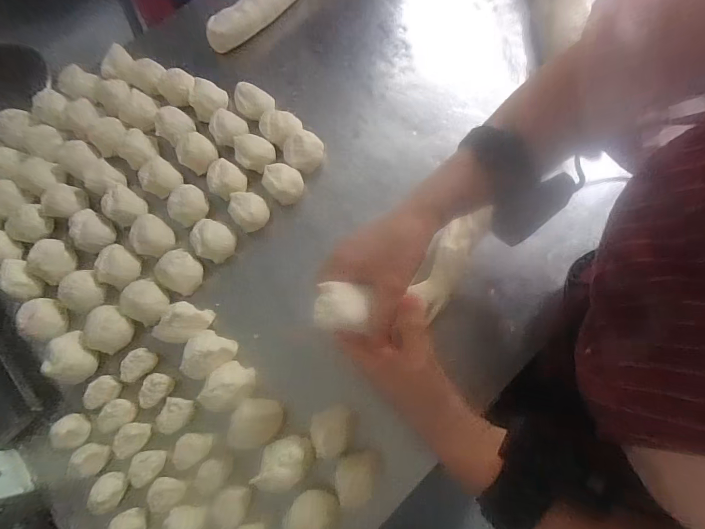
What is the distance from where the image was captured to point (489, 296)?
0.446 m

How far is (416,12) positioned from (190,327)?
0.593 meters

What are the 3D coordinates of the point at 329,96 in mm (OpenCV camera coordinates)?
(-35, -248, 557)

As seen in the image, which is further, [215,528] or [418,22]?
[418,22]

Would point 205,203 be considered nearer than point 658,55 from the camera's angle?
No

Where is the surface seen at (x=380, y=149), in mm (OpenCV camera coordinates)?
(39, -160, 524)

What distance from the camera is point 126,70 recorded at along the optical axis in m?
0.571

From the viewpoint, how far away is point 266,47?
2.042 ft

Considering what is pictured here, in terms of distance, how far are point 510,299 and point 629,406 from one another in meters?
0.252

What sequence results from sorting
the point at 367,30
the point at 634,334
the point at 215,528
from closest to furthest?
1. the point at 634,334
2. the point at 215,528
3. the point at 367,30

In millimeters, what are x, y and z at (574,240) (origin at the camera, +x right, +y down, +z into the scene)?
(270, -29, 460)

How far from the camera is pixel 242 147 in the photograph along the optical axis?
503 mm

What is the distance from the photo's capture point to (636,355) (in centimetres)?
19.9

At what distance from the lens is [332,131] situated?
0.536 metres

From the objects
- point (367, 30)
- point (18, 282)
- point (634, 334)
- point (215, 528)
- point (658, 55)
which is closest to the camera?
point (634, 334)

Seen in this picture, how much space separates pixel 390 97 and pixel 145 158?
0.359m

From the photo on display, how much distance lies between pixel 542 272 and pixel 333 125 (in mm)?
340

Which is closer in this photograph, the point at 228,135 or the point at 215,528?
the point at 215,528

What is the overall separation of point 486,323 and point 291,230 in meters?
0.269

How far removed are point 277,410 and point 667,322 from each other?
13.62 inches

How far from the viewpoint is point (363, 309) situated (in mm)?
312

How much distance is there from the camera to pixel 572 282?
40.0 cm

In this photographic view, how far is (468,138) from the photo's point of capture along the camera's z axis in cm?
32.1
